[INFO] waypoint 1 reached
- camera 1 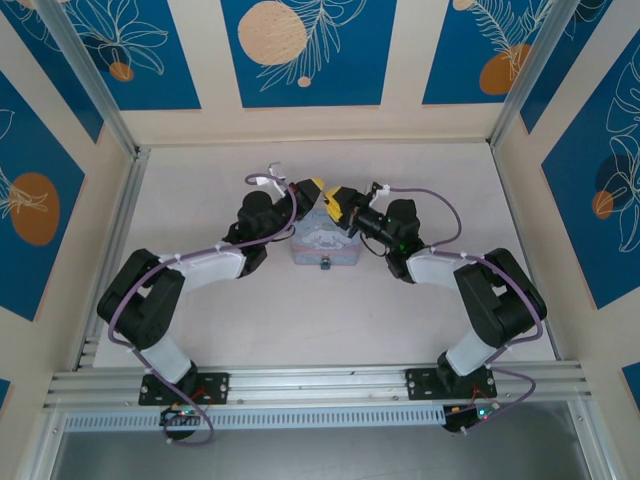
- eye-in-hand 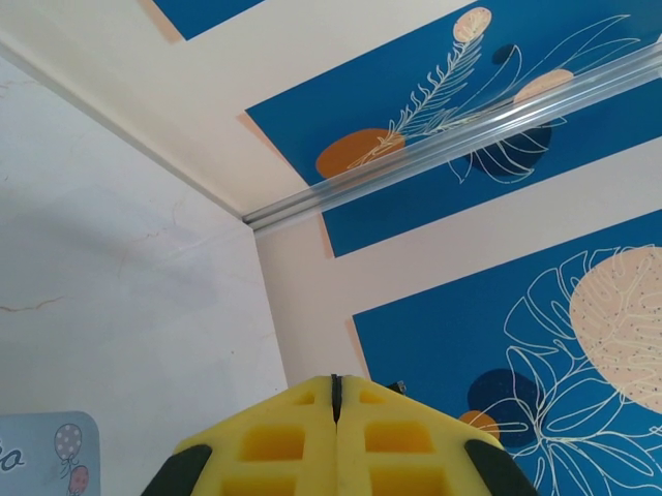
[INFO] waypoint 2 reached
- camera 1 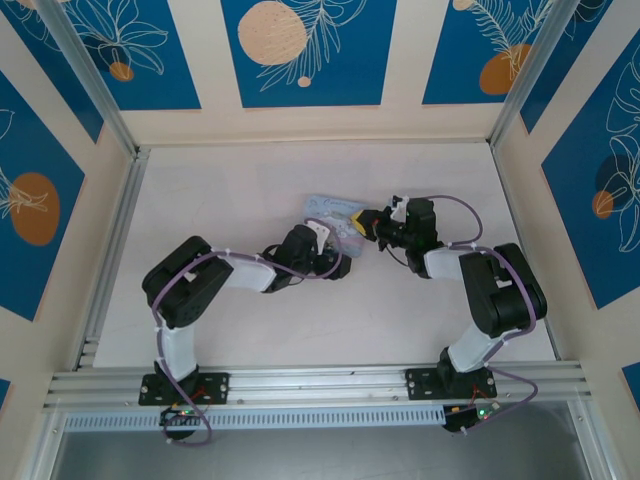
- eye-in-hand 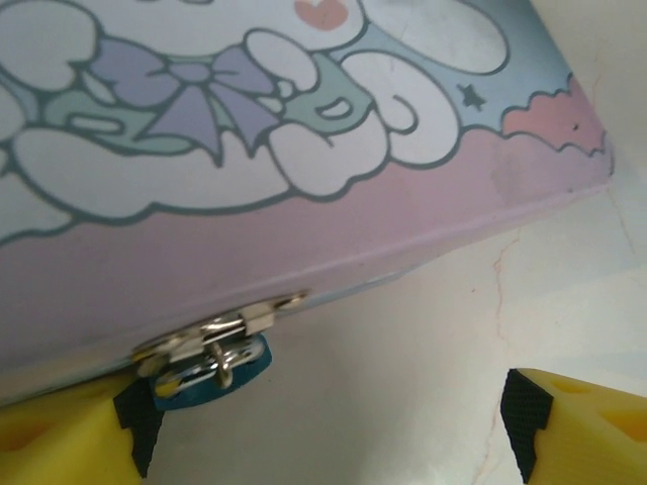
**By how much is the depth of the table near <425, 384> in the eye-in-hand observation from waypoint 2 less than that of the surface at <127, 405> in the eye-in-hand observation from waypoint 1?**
210 millimeters.

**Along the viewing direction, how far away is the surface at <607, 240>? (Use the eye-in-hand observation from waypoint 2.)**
203 millimeters.

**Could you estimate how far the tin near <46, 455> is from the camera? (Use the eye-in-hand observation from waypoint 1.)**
190 millimeters.

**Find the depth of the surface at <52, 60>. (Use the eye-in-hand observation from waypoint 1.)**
400 millimeters.

